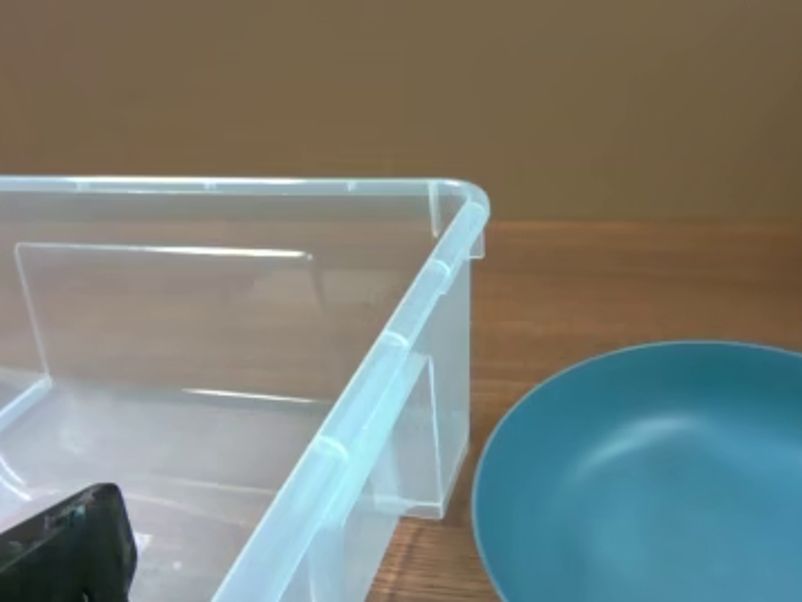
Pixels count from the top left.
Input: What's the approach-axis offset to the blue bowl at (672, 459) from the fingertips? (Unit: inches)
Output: 8.4
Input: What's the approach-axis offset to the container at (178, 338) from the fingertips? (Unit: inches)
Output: 11.4
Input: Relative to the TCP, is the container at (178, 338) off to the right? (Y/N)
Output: N
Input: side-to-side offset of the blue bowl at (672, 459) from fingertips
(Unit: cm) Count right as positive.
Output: 8.4
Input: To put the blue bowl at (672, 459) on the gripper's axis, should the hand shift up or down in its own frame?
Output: down
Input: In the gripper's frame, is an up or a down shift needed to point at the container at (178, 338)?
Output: down
